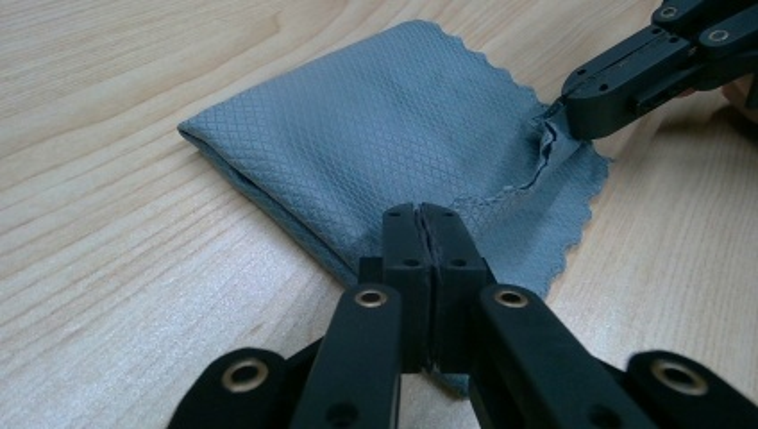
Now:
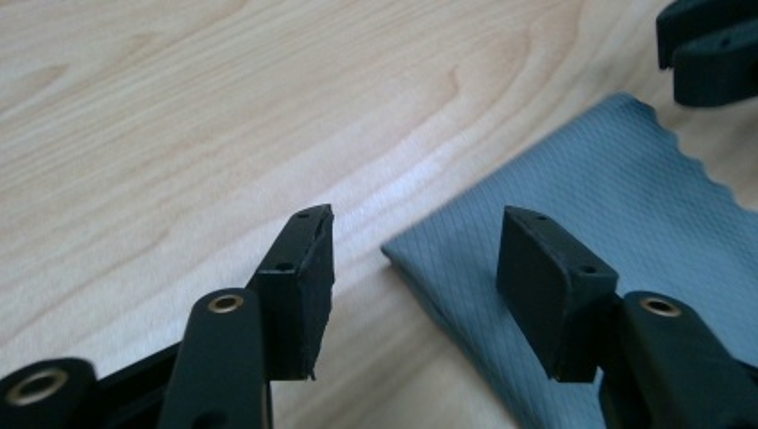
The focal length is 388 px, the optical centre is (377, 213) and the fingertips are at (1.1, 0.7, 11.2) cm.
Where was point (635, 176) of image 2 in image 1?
[427, 63]
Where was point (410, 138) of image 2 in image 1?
[229, 63]
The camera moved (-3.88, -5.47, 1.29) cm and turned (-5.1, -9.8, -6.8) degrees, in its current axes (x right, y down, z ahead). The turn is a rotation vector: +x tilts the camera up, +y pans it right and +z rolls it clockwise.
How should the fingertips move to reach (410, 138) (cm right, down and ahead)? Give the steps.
Match in image 1: (229, 63)
Lens distortion: small
Without the rotation = (229, 63) rotated by (5.1, 9.8, 6.8) degrees = (317, 17)
Shift in y = 17 - 138 = -121 px
Pixels from centre = 17 - 213 = -196 px
Depth = (focal length * move down - pixels from centre * move ahead) / shift = (388 * (-5.47) - (-196) * 1.29) / (-121) = (-2122.36 - (-252.84)) / (-121) = -1869.52 / (-121) = 15.5 cm
Right of the camera = (x - centre x) * depth / focal length = (410 - 377) * 15.5 / 388 = 1.3 cm
Down from the camera = (y - centre y) * depth / focal length = (138 - 213) * 15.5 / 388 = -3.0 cm
Offset = (right, down, depth) - fingertips = (1.3, -3.0, 15.5) - (1.1, 0.7, 11.2) = (0.2, -3.7, 4.3) cm
Is that point where the fingertips would close? no
